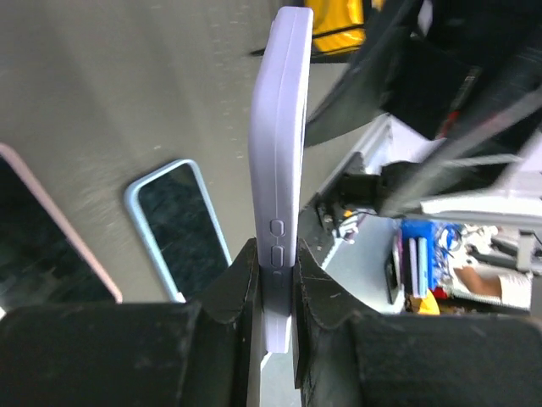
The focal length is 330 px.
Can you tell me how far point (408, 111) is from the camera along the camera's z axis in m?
0.21

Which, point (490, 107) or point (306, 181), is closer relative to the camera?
point (490, 107)

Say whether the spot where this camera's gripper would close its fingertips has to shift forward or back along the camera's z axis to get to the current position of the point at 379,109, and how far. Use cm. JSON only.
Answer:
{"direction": "forward", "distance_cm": 6.6}

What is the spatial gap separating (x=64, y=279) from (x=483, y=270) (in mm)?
1757

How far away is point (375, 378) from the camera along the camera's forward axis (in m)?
0.03

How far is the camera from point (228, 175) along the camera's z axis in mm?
376

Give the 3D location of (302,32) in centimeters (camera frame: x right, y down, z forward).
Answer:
(0.7, -4.7, 9.0)

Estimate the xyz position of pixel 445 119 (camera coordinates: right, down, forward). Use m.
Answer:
(0.099, -0.049, 0.192)

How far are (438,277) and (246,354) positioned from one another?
1.04m

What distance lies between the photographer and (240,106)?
386 millimetres

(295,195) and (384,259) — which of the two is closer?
(295,195)

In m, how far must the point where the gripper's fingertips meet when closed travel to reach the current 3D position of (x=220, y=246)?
0.22

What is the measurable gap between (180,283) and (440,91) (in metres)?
0.27

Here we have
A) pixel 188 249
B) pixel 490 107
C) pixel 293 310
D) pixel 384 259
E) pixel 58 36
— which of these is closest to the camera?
pixel 293 310

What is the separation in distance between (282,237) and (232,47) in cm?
33.6

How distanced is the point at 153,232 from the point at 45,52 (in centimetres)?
15.3

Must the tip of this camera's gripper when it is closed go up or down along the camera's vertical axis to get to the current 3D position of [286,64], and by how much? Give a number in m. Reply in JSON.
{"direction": "up", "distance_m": 0.053}

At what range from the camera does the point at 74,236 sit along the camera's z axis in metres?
0.23

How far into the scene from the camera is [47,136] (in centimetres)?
22.7

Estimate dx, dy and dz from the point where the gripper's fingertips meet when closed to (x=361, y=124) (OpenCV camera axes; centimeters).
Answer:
(5.4, -7.0, 6.1)

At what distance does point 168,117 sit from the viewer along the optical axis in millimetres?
307

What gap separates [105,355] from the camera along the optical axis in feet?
0.10

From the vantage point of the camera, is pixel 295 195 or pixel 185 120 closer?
pixel 295 195

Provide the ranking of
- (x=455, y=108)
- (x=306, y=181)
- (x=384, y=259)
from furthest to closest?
1. (x=384, y=259)
2. (x=306, y=181)
3. (x=455, y=108)

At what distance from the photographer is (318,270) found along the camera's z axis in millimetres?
103

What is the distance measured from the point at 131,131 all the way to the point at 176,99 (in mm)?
59

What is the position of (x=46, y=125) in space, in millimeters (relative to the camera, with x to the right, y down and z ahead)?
(-158, -54, 226)
